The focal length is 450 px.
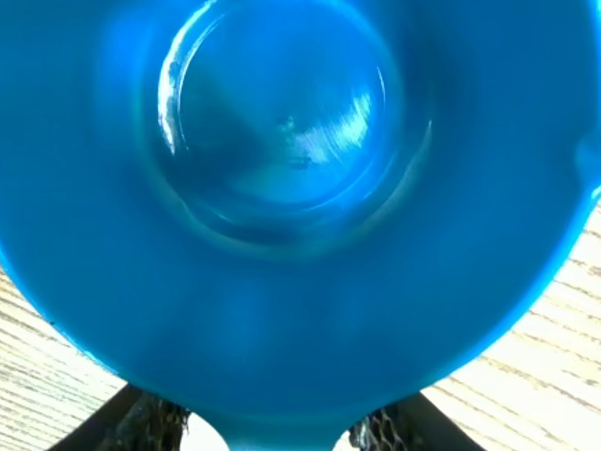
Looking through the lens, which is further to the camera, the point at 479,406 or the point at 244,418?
the point at 479,406

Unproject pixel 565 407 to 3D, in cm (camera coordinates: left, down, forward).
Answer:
(-7.7, 5.3, 13.4)

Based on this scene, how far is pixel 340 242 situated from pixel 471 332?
4.0cm

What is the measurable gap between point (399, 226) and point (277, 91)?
0.040m

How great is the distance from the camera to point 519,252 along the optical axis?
0.072 metres

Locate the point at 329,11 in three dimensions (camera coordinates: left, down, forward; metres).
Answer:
(-0.006, -0.045, 0.093)

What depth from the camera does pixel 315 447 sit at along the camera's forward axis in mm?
74

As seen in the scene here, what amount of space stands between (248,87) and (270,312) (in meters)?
0.050

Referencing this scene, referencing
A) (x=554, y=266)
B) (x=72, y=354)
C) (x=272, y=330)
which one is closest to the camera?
(x=554, y=266)

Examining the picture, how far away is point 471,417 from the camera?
0.443ft

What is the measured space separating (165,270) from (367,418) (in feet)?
0.164

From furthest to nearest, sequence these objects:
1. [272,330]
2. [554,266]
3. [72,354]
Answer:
[72,354] > [272,330] > [554,266]

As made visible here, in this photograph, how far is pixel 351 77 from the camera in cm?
9.8

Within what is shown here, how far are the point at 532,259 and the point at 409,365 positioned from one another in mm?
26

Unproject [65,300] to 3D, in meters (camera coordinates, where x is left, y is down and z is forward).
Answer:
(0.038, 0.012, 0.071)

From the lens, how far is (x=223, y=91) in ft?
0.324

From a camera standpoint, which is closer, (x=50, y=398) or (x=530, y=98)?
(x=530, y=98)

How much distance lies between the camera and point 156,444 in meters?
0.077

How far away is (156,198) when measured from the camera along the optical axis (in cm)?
10.0

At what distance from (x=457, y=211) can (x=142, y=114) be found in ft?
0.224

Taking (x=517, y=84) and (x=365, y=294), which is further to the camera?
(x=365, y=294)

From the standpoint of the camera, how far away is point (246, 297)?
9.6 centimetres

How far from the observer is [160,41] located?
92 mm
